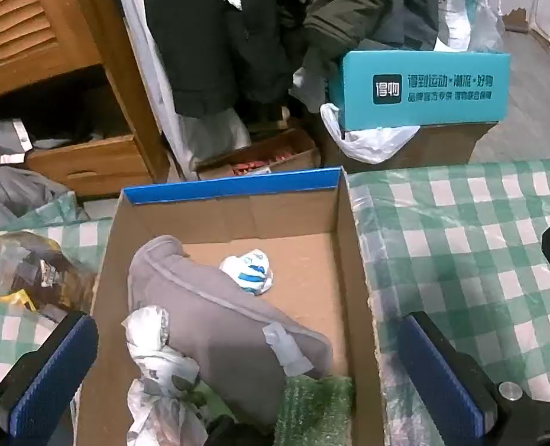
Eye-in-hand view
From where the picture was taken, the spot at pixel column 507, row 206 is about 43 centimeters away.
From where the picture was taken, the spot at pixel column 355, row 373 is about 32 centimeters away.
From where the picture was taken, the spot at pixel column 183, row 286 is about 33 centimeters away.
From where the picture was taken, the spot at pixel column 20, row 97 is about 83 centimeters away.
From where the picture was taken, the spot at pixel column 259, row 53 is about 57 centimeters away.
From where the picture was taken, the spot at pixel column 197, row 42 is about 53 centimeters away.
